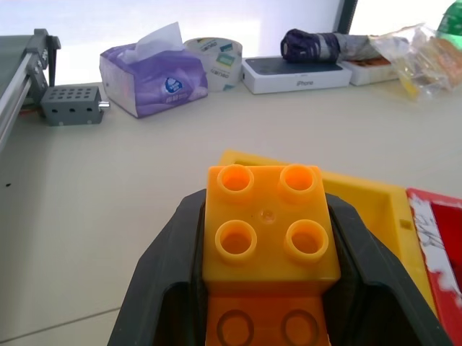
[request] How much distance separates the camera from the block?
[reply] Maybe 0.072 metres.
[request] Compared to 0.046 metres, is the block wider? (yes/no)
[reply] no
